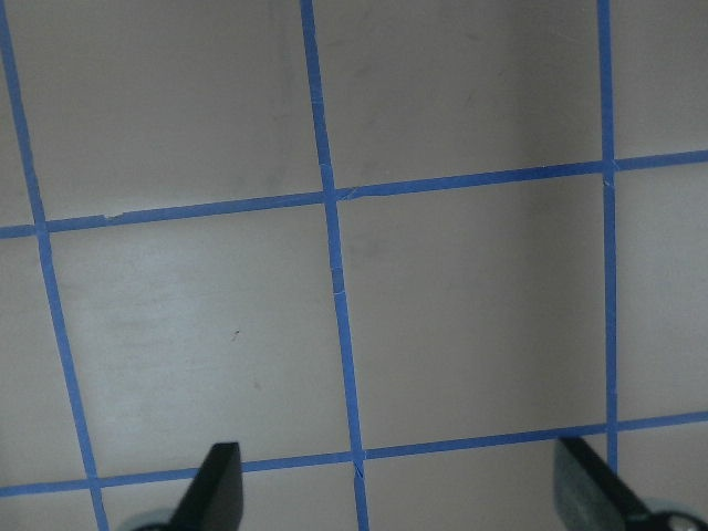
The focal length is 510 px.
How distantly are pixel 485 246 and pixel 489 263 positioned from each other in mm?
16

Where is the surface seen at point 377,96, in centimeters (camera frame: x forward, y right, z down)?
(42.5, 1.8, -13.9)

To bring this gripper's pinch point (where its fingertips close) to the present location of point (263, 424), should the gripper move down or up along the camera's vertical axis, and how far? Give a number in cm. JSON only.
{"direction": "down", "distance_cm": 8.8}

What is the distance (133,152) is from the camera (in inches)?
16.85

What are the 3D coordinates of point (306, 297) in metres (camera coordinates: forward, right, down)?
(0.453, -0.043, 0.028)

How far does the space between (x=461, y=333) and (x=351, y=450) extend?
5.91 inches

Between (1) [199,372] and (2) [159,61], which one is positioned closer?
(2) [159,61]

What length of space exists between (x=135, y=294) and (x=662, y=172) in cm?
46.8

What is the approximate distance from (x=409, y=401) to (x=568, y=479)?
344mm

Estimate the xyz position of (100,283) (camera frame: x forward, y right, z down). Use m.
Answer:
(0.446, -0.222, 0.016)

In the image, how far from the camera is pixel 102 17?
1.344 feet

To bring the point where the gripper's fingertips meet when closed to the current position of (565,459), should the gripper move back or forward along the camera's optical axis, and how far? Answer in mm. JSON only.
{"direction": "back", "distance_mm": 24}

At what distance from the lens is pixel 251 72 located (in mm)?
419

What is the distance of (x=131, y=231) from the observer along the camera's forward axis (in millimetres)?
439

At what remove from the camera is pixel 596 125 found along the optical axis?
1.422 ft

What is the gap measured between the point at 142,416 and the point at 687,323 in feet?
1.65

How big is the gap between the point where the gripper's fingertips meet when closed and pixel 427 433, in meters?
0.34

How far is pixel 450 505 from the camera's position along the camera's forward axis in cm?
49.0

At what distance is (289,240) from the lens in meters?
0.44

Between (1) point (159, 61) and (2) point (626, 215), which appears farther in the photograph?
(2) point (626, 215)

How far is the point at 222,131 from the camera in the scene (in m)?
0.43

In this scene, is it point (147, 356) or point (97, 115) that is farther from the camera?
point (147, 356)

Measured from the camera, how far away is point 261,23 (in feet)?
1.36

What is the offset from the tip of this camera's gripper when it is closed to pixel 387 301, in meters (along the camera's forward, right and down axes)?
(0.295, 0.016, -0.026)
